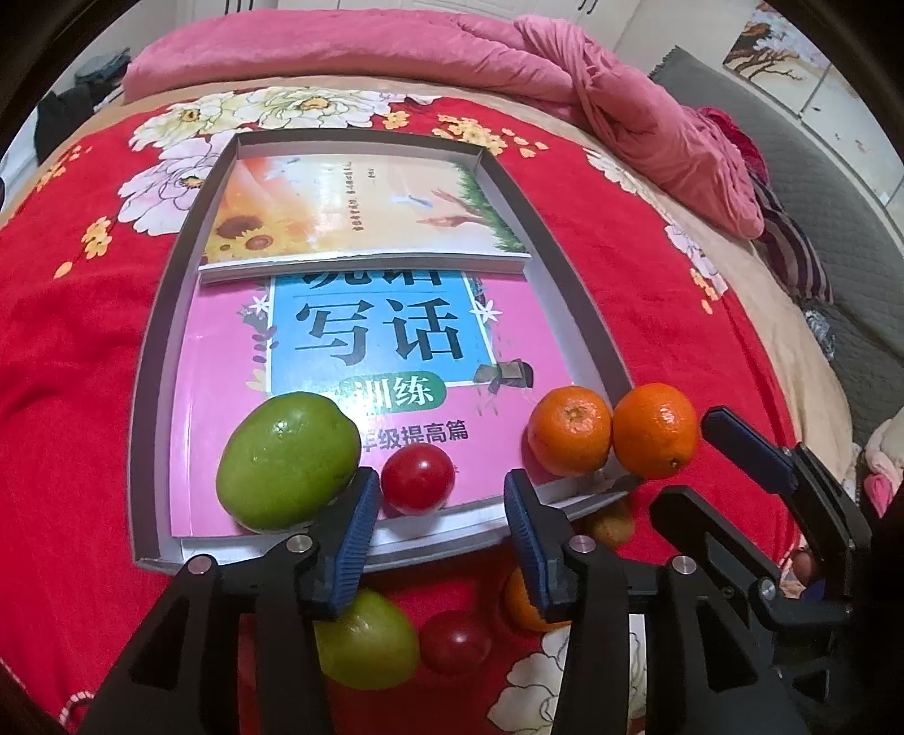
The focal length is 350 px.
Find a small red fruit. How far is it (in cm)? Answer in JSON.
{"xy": [418, 478], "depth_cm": 12.0}
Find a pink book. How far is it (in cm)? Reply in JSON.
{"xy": [361, 362], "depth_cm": 16.1}
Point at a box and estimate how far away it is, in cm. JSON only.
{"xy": [147, 362], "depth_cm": 10.3}
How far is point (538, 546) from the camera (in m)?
0.078
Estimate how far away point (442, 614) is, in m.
0.118
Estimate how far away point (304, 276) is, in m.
0.174
